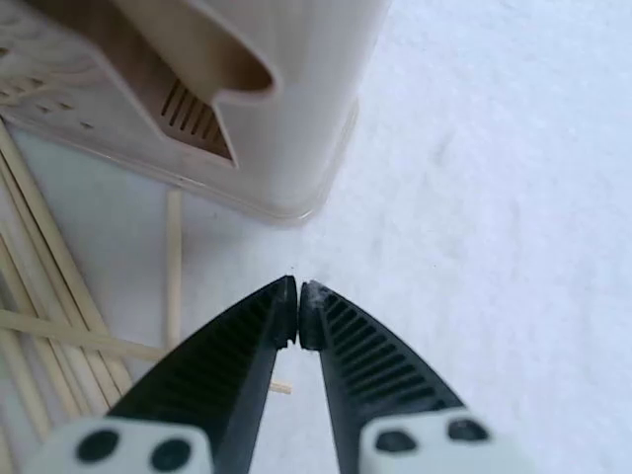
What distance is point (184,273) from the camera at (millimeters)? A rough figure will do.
Close to 183 mm.

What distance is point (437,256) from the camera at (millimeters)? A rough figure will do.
Close to 190 mm.

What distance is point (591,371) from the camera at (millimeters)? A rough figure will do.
Close to 185 mm.

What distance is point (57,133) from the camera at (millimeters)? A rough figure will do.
Close to 185 mm.

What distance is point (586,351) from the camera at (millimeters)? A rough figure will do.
Close to 186 mm.

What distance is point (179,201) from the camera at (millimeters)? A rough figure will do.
Close to 187 mm.

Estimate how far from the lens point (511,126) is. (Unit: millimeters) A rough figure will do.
Estimated at 202 mm.

